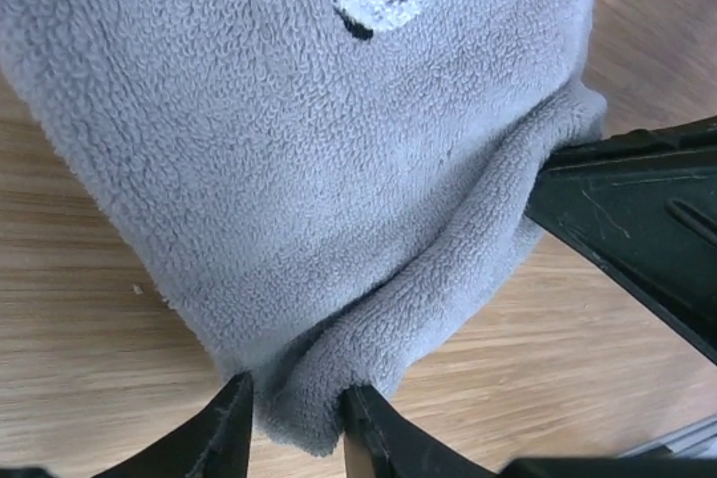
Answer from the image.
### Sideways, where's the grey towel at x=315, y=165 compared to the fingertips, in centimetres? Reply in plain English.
It's 0.4 cm to the right.

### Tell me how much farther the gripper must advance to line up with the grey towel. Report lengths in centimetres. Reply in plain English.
Roughly 2.2 cm.

